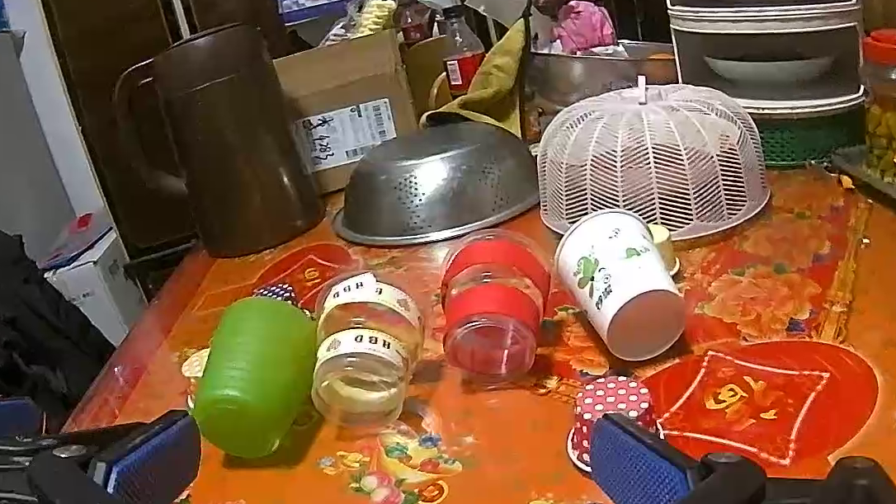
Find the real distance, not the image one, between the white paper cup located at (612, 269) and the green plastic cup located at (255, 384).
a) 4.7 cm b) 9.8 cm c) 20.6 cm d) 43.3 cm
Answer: c)
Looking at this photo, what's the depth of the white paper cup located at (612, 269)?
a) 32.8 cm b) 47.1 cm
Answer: a)
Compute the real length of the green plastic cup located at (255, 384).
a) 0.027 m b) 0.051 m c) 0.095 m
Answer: c)
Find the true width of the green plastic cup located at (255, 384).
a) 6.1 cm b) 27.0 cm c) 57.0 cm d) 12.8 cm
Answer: a)
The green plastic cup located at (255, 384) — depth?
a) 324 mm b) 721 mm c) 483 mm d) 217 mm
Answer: a)
